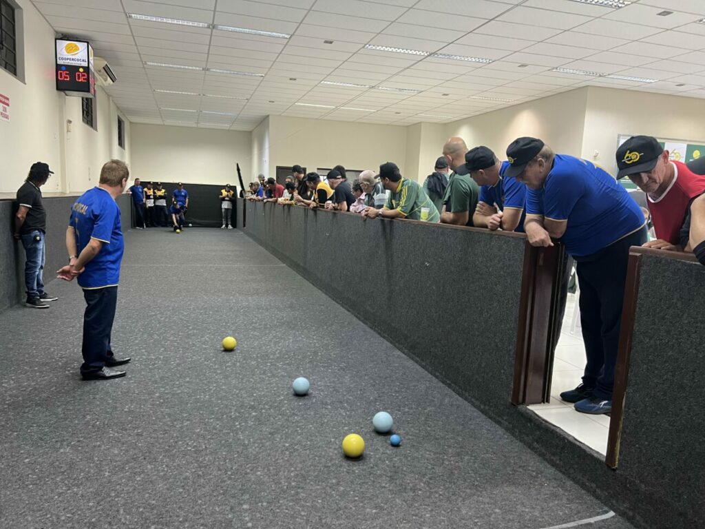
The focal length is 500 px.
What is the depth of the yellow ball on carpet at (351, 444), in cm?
227.1
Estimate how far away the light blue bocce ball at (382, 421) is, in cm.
252.3
